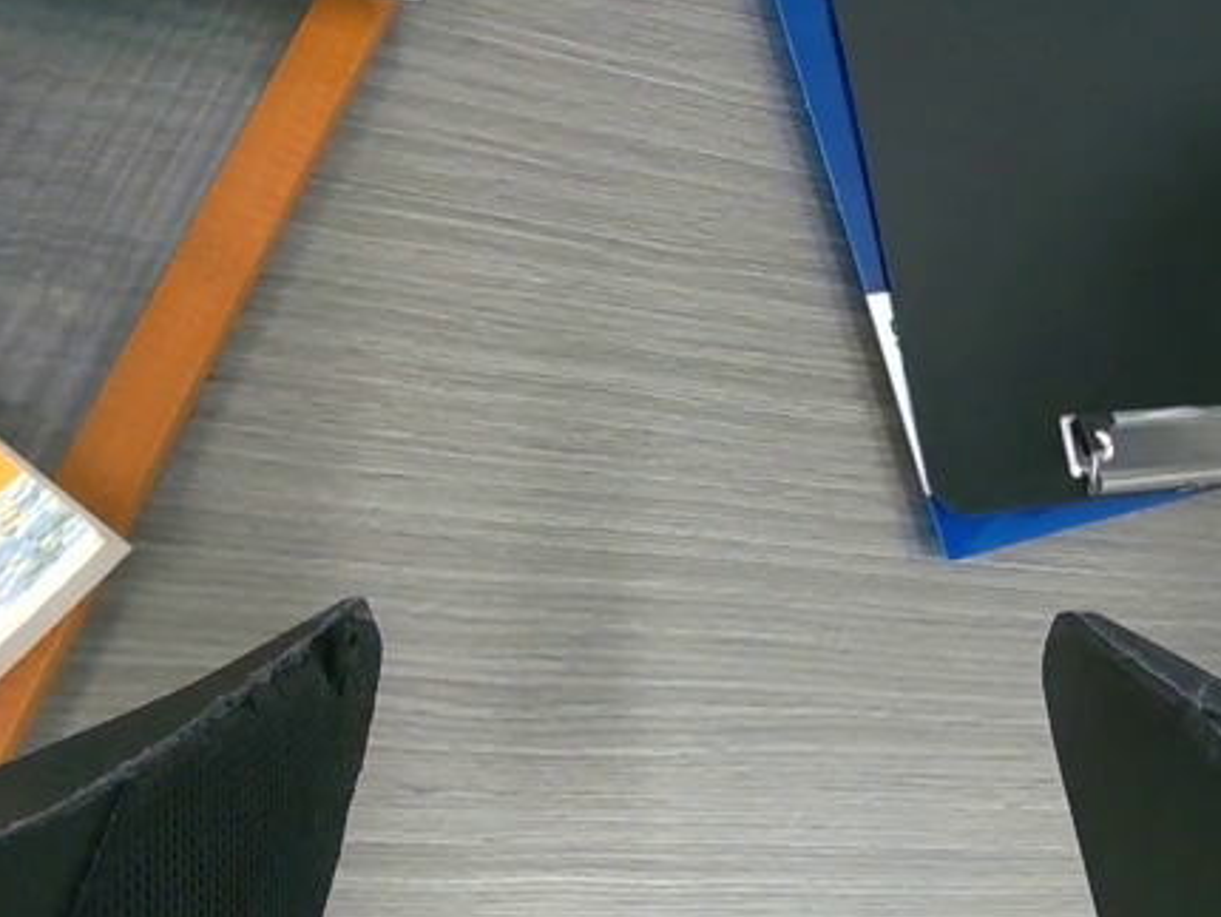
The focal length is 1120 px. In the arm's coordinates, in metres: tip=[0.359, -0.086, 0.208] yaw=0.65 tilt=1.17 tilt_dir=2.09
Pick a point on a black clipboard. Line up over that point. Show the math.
Black clipboard: pixel (1105, 234)
Spot straight below the gripper: (535, 729)
Offset right in the image: about 0.202 m
Offset up in the image: about 0.184 m
Image right, in the arm's axes = (cos(yaw), sin(yaw)) = (cos(0.65), sin(0.65)) = (0.796, 0.605)
Image up, in the arm's axes = (-sin(yaw), cos(yaw)) = (-0.605, 0.796)
Move = offset right * image right + offset up * image up = 0.202 * (0.796, 0.605) + 0.184 * (-0.605, 0.796) = (0.049, 0.269) m
Target = tip + move = (0.359, -0.086) + (0.049, 0.269) = (0.408, 0.183) m
Distance to move = sqrt(0.049^2 + 0.269^2) = 0.273 m
Lined up before moving (within 0.02 m)? 0.273 >= 0.02, so no
